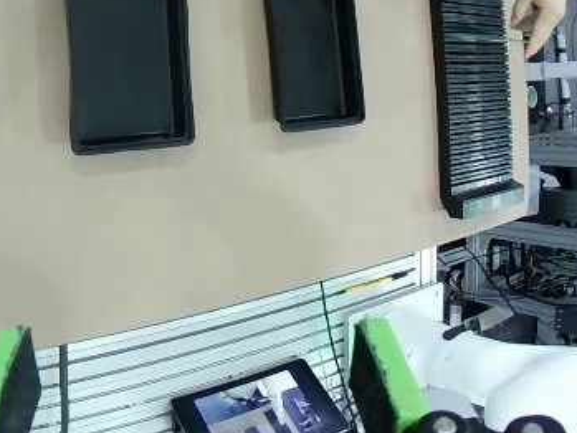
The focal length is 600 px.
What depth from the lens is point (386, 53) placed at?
83.0 centimetres

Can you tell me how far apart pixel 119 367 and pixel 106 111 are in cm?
39.2

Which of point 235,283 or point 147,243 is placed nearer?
point 147,243

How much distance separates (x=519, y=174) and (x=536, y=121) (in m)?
1.91

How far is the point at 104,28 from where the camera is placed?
0.59 m

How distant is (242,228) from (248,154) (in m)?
0.09

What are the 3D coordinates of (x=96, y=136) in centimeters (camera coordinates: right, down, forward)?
(-20.2, -8.4, 60.0)

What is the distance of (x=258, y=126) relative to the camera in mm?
718

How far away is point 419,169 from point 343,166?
156mm

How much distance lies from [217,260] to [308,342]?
1.148 feet

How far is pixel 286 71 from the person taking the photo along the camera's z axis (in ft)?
2.40

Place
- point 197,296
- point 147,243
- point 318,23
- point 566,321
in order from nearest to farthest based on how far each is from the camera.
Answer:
1. point 147,243
2. point 197,296
3. point 318,23
4. point 566,321

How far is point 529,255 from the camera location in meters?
2.26

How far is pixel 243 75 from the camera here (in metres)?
0.70

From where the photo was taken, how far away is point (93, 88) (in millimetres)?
590

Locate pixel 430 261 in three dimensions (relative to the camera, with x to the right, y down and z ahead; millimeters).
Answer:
(281, 92, 1151)

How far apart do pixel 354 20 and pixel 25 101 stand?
0.43 meters

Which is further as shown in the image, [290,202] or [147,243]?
[290,202]

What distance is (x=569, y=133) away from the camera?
7.955ft

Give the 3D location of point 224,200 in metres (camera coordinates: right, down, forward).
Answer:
(-0.076, -0.018, 0.705)

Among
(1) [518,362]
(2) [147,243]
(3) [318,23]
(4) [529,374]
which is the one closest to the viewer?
(2) [147,243]

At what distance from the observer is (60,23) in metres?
0.56

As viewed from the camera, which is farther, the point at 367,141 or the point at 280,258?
the point at 367,141
